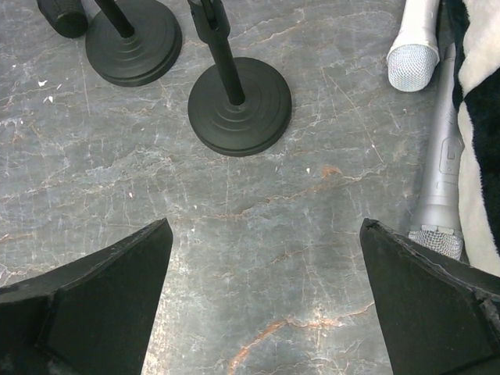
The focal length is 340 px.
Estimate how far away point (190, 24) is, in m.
0.40
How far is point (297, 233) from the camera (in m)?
0.34
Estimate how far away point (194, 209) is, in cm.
35.2
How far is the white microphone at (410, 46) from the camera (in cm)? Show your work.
True span ≈ 4.3 cm
Opposite edges: (391, 46), (437, 46)
Span in the image = 437 - 391 = 46 px
Depth = focal length × true span / span in the image = 340 × 4.3 / 46 = 31.8 cm
